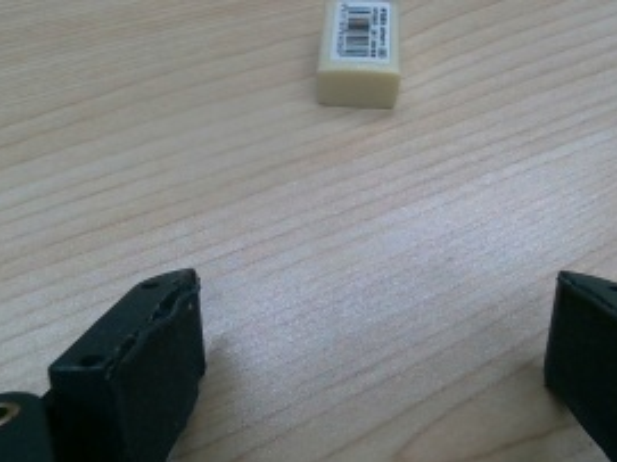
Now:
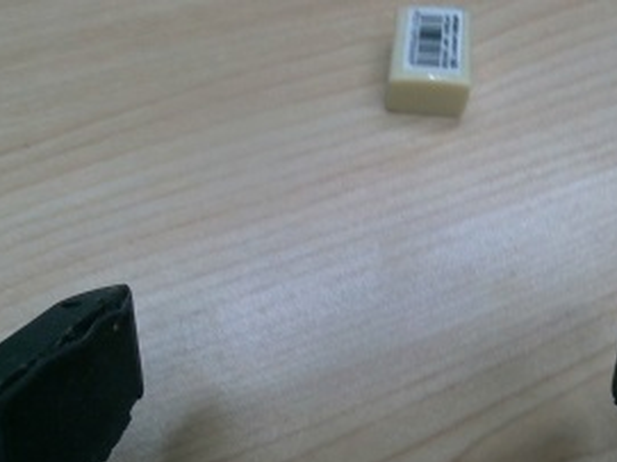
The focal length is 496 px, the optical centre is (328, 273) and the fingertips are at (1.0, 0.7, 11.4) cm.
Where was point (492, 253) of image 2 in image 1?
[429, 240]
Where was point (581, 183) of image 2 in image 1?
[515, 168]
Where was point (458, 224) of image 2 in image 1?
[393, 212]
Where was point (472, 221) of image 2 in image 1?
[407, 209]
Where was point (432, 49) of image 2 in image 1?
[360, 40]
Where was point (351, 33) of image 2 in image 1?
[281, 30]
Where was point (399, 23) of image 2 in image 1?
[327, 16]
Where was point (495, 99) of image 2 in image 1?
[426, 89]
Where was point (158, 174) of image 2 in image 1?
[80, 175]
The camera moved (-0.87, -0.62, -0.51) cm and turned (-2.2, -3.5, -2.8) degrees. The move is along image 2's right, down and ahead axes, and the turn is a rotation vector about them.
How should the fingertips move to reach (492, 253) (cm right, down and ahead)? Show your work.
Match in image 1: (429, 240)
Lens distortion: small
Without the rotation = (429, 240) rotated by (2.2, 3.5, 2.8) degrees = (463, 226)
Shift in x = 463 - 492 = -29 px
Pixels from centre = 463 - 328 = 135 px
Depth = (focal length · move right - pixels from centre · move ahead) / shift = (496 · (-0.87) - 135 · (-0.51)) / (-29) = (-431.52 - (-68.85)) / (-29) = -362.67 / (-29) = 12.5 cm
Right of the camera = (x - centre x) · depth / focal length = (492 - 328) · 12.5 / 496 = 4.1 cm
Down from the camera = (y - centre y) · depth / focal length = (253 - 273) · 12.5 / 496 = -0.5 cm
Offset = (right, down, depth) - fingertips = (4.1, -0.5, 12.5) - (1.0, 0.7, 11.4) = (3.1, -1.2, 1.1) cm
Is that point where the fingertips would close? maybe
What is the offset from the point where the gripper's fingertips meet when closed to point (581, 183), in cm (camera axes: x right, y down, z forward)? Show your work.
Match in image 1: (515, 168)
Lens distortion: small
Without the rotation = (515, 168) rotated by (2.2, 3.5, 2.8) degrees = (558, 155)
Shift in y = 155 - 183 = -28 px
Pixels from centre = 155 - 273 = -118 px
Depth = (focal length · move down - pixels from centre · move ahead) / shift = (496 · (-0.62) - (-118) · (-0.51)) / (-28) = (-307.52 - 60.18) / (-28) = -367.7 / (-28) = 13.1 cm
Right of the camera = (x - centre x) · depth / focal length = (581 - 328) · 13.1 / 496 = 6.7 cm
Down from the camera = (y - centre y) · depth / focal length = (183 - 273) · 13.1 / 496 = -2.4 cm
Offset = (right, down, depth) - fingertips = (6.7, -2.4, 13.1) - (1.0, 0.7, 11.4) = (5.7, -3.1, 1.7) cm
Is that point where the fingertips would close? no
